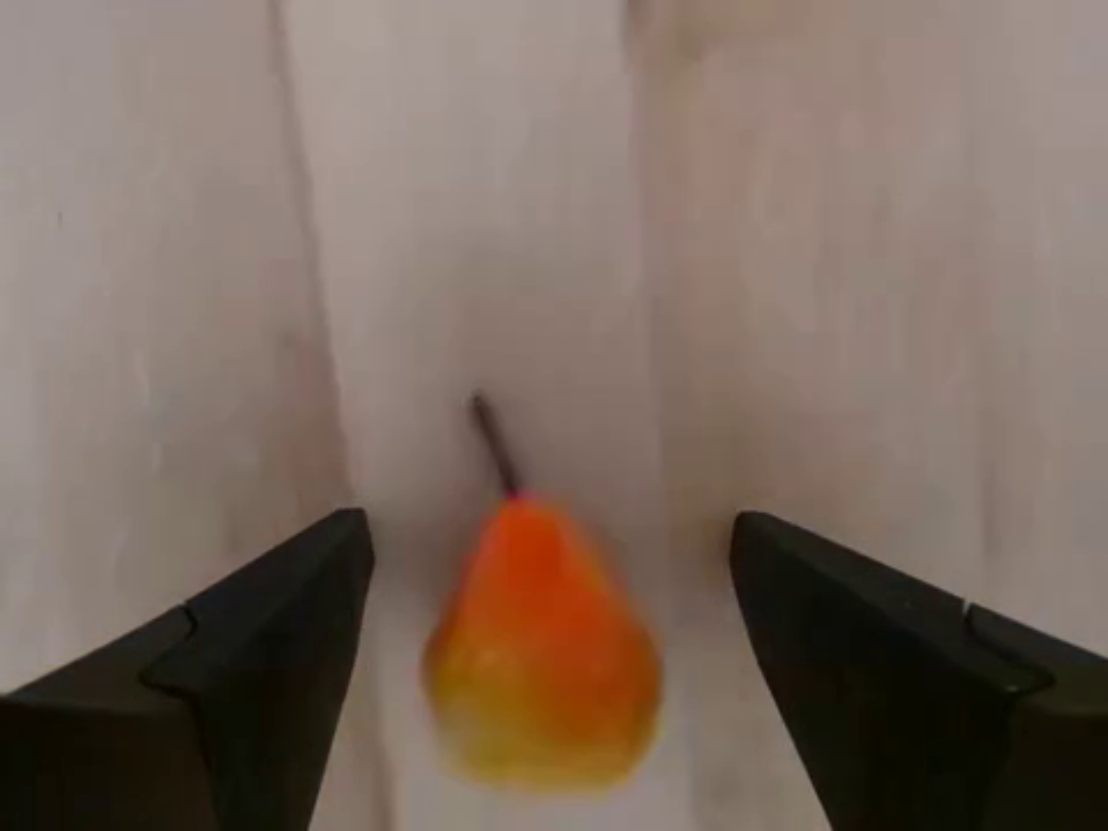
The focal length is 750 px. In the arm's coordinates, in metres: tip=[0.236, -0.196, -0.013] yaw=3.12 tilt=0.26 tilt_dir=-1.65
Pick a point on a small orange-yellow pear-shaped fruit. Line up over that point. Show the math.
Small orange-yellow pear-shaped fruit: at (538, 659)
Spot straight below the gripper: (555, 553)
Offset right in the picture ~ -0.004 m
Offset up in the picture ~ -0.009 m
Picture right, in the arm's axes = (cos(yaw), sin(yaw)) = (cos(3.12), sin(3.12)) = (-1.000, 0.022)
Picture up, in the arm's axes = (-sin(yaw), cos(yaw)) = (-0.022, -1.000)
Move = offset right * picture right + offset up * picture up = -0.004 * (-1.000, 0.022) + (-0.009) * (-0.022, -1.000) = (0.004, 0.009) m
New position = tip + move = (0.236, -0.196) + (0.004, 0.009) = (0.240, -0.187) m
Distance to move = sqrt(0.004**2 + 0.009**2) = 0.010 m
Lined up before the move (within 0.02 m)? 0.010 < 0.02, so yes
